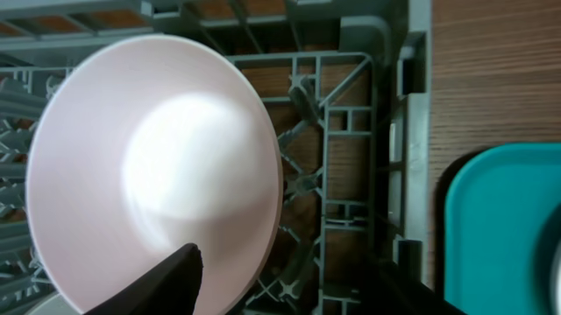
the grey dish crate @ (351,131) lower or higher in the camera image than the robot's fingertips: higher
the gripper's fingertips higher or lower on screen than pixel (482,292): higher
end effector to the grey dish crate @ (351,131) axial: 13.1 cm
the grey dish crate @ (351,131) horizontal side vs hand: right
